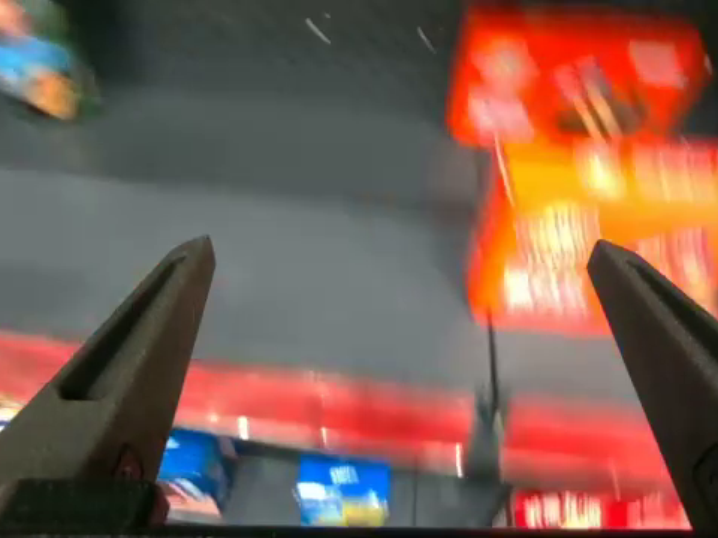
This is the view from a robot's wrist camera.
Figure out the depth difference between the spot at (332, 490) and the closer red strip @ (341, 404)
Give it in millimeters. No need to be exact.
260 millimeters

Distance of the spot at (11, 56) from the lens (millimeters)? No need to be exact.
410 millimeters

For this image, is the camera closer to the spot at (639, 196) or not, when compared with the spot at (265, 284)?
yes

